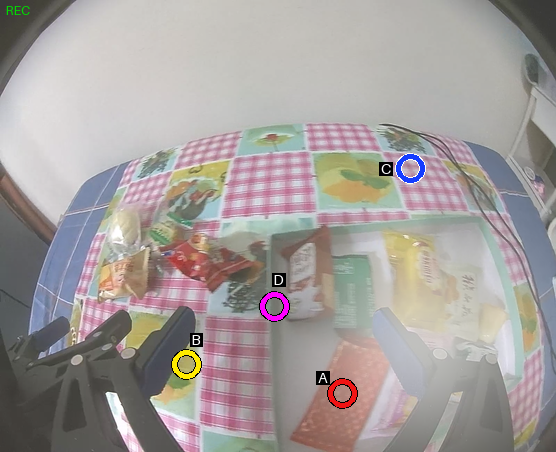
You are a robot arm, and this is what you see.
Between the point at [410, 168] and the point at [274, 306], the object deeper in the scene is the point at [410, 168].
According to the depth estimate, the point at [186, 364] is 183 mm from the camera.
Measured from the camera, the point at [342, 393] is 146 mm away.
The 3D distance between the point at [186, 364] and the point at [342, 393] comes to 157 mm.
